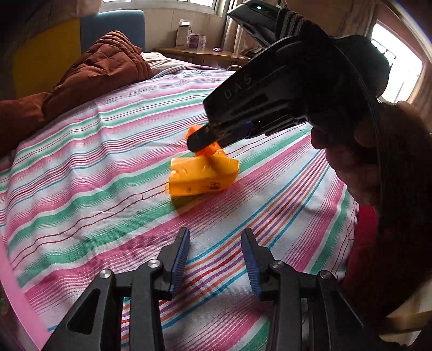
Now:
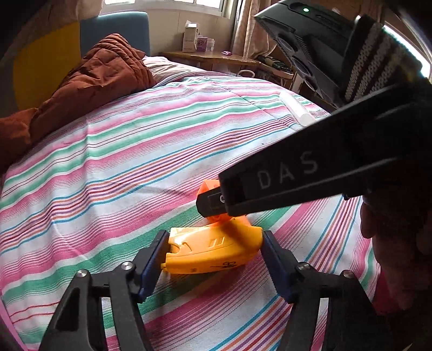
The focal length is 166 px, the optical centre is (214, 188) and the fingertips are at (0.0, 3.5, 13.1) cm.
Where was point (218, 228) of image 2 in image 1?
[206, 159]
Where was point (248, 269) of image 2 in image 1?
[230, 193]
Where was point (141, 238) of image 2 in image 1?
[149, 172]
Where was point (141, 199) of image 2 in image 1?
[148, 150]
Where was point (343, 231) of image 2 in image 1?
[313, 181]
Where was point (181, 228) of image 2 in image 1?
[179, 159]
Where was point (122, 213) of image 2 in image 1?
[133, 158]
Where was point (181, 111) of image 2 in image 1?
[177, 96]
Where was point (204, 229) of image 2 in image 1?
[196, 158]
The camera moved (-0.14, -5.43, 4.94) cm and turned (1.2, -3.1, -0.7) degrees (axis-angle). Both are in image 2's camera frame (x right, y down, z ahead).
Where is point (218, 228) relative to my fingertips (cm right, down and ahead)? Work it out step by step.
Match in image 1: (206, 159)
Lens distortion: small
Corrected for the turn = (206, 159) rotated by (-1.2, 3.1, 0.7) degrees = (215, 163)
Disparity in y = 163 - 228 = -65 px
Pixels from centre = 163 - 188 = -25 px
Depth = (focal length · move down - pixels from centre · move ahead) / disparity = (166 · (-5.43) - (-25) · 4.94) / (-65) = (-901.38 - (-123.5)) / (-65) = -777.88 / (-65) = 12.0 cm
Right of the camera = (x - centre x) · depth / focal length = (218 - 214) · 12.0 / 166 = 0.3 cm
Down from the camera = (y - centre y) · depth / focal length = (228 - 188) · 12.0 / 166 = 2.9 cm
From the fingertips = (right, down, depth) - fingertips = (0.3, 2.9, 12.0) - (0.0, 3.5, 13.1) = (0.3, -0.6, -1.1) cm
Would the fingertips close on that exact spot? yes
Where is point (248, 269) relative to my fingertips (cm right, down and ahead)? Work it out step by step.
Match in image 1: (230, 193)
Lens distortion: too large to triangulate
Depth by eye ≈ 11.6 cm
Right of the camera ≈ 2.7 cm
Down from the camera ≈ 6.3 cm
From the fingertips = (right, down, depth) - fingertips = (2.7, 6.3, 11.6) - (0.0, 3.5, 13.1) = (2.7, 2.8, -1.5) cm
Would the fingertips close on that exact spot? no
